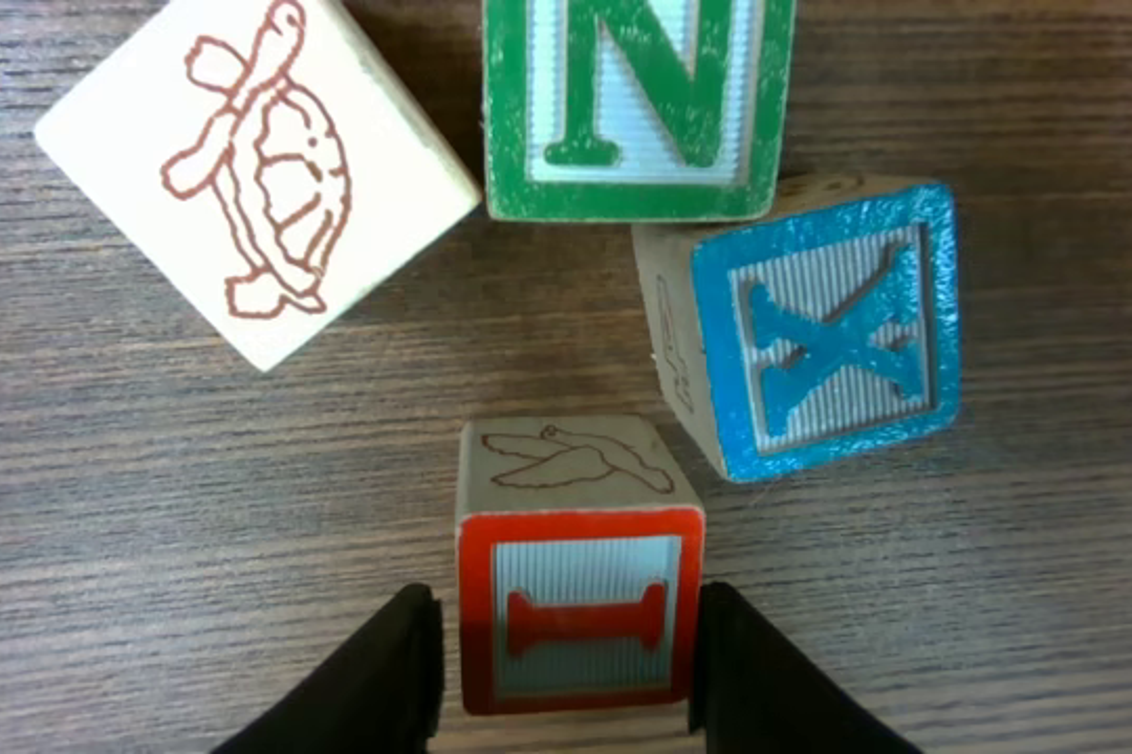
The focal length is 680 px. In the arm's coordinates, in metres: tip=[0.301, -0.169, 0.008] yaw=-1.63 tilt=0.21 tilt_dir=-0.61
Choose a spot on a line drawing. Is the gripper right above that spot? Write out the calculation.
Line drawing: pixel (267, 158)
Where the gripper would land: (567, 619)
Error right in the image ≈ -0.031 m
Error up in the image ≈ 0.060 m
Image right, in the arm's axes = (cos(yaw), sin(yaw)) = (cos(-1.63), sin(-1.63)) = (-0.059, -0.998)
Image up, in the arm's axes = (-sin(yaw), cos(yaw)) = (0.998, -0.059)
Move = error right × image right + error up × image up = -0.031 × (-0.059, -0.998) + 0.060 × (0.998, -0.059) = (0.062, 0.027) m
Goal = tip + move = (0.301, -0.169) + (0.062, 0.027) = (0.363, -0.142) m
Distance to move = √(0.062² + 0.027²) = 0.068 m
Lined up (within 0.02 m)? 0.068 ≥ 0.02, so no
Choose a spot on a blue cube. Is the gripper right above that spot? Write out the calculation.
Blue cube: pixel (803, 300)
Where the gripper would land: (567, 619)
Error right in the image ≈ 0.024 m
Error up in the image ≈ 0.047 m
Image right, in the arm's axes = (cos(yaw), sin(yaw)) = (cos(-1.63), sin(-1.63)) = (-0.059, -0.998)
Image up, in the arm's axes = (-sin(yaw), cos(yaw)) = (0.998, -0.059)
Move = error right × image right + error up × image up = 0.024 × (-0.059, -0.998) + 0.047 × (0.998, -0.059) = (0.045, -0.027) m
Goal = tip + move = (0.301, -0.169) + (0.045, -0.027) = (0.346, -0.196) m
Distance to move = √(0.045² + (-0.027)²) = 0.052 m
Lined up (within 0.02 m)? 0.052 ≥ 0.02, so no
